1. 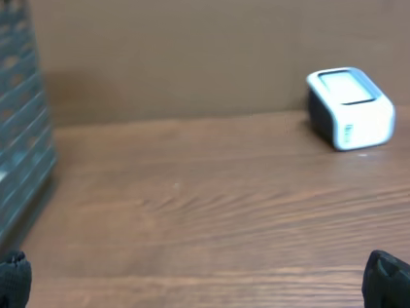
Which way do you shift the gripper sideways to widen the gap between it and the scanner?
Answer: Left.
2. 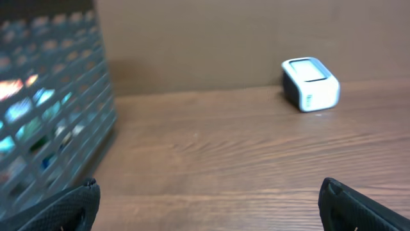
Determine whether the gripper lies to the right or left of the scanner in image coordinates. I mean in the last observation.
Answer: Left.
